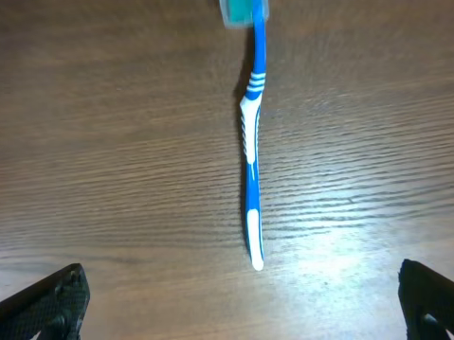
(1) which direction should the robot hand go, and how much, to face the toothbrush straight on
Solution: 0.9 cm right, 3.4 cm up.
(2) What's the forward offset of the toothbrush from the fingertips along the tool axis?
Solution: Approx. 10.4 cm.
